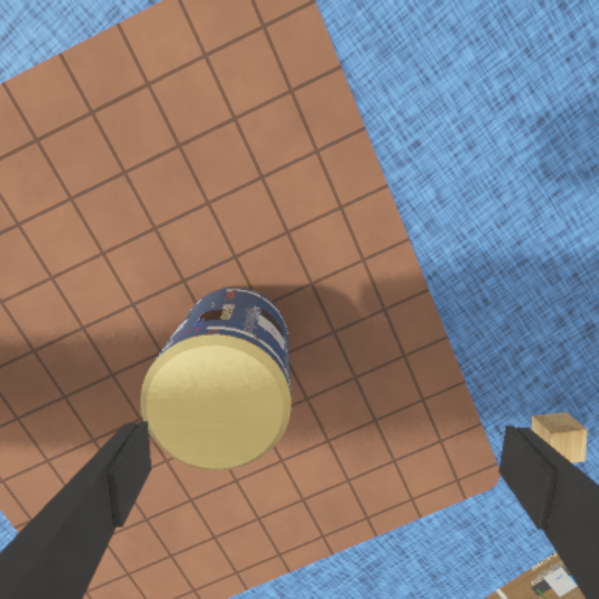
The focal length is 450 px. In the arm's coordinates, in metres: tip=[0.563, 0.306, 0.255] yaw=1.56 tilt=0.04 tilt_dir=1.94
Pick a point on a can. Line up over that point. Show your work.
Can: at (222, 382)
Where the gripper would land: (300, 295)
Offset right in the picture ~ -0.042 m
Offset up in the picture ~ -0.016 m
Picture right, in the arm's axes = (cos(yaw), sin(yaw)) = (cos(1.56), sin(1.56)) = (0.011, 1.000)
Picture up, in the arm's axes = (-sin(yaw), cos(yaw)) = (-1.000, 0.011)
Move = offset right * picture right + offset up * picture up = -0.042 * (0.011, 1.000) + (-0.016) * (-1.000, 0.011) = (0.016, -0.042) m
Target = tip + move = (0.563, 0.306) + (0.016, -0.042) = (0.579, 0.264) m
Distance to move = sqrt(0.016**2 + (-0.042)**2) = 0.045 m
Lined up to begin with (within 0.02 m)? 0.045 >= 0.02, so no
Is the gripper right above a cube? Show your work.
Cube: at (562, 434)
Where the gripper would land: (300, 295)
Offset right in the picture ~ 0.193 m
Offset up in the picture ~ -0.099 m
Picture right, in the arm's axes = (cos(yaw), sin(yaw)) = (cos(1.56), sin(1.56)) = (0.011, 1.000)
Picture up, in the arm's axes = (-sin(yaw), cos(yaw)) = (-1.000, 0.011)
Move = offset right * picture right + offset up * picture up = 0.193 * (0.011, 1.000) + (-0.099) * (-1.000, 0.011) = (0.101, 0.192) m
Target = tip + move = (0.563, 0.306) + (0.101, 0.192) = (0.664, 0.498) m
Distance to move = sqrt(0.101**2 + 0.192**2) = 0.217 m
Lined up (within 0.02 m)? 0.217 >= 0.02, so no
